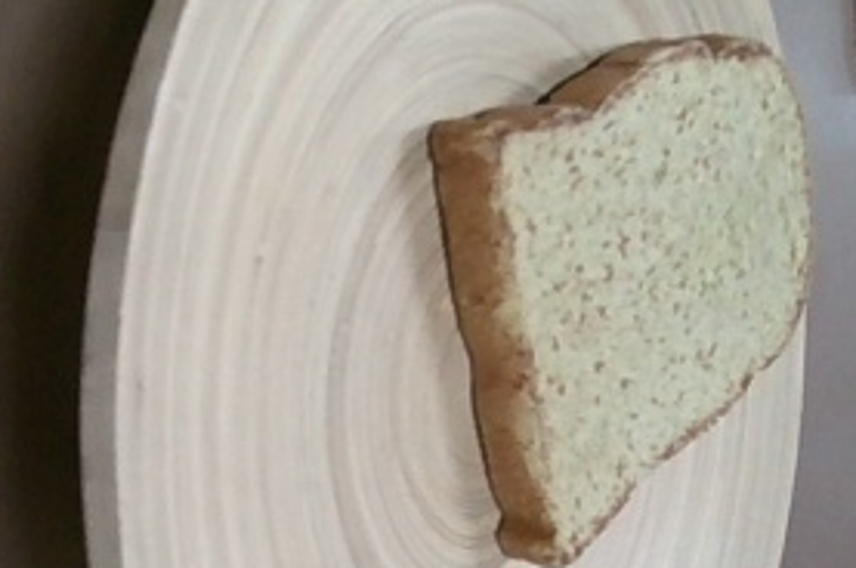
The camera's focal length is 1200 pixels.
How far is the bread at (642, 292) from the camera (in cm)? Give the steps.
True span ~ 11.2 cm
Opposite edges: (600, 60), (672, 452)
Span in the image = sqrt((672 - 600)**2 + (452 - 60)**2) = 399 px
Depth = focal length * true span / span in the image = 1200 * 11.2 / 399 = 33.7 cm
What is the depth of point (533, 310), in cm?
29.2
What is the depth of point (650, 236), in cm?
32.4
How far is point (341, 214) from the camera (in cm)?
25.4
